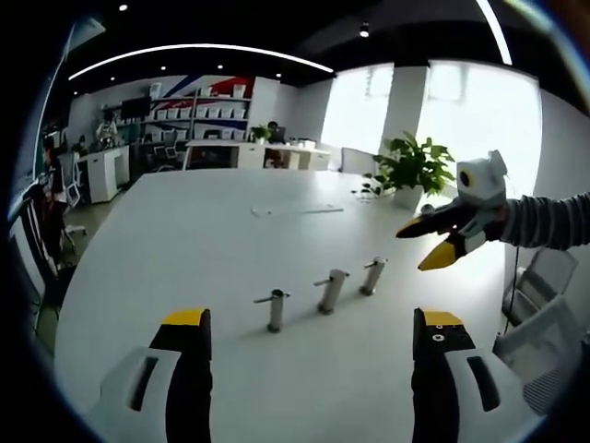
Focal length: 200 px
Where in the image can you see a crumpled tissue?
No crumpled tissue in view, so I can't say.
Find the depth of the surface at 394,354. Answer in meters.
0.194 meters
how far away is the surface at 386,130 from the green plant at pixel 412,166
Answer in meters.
2.438 meters
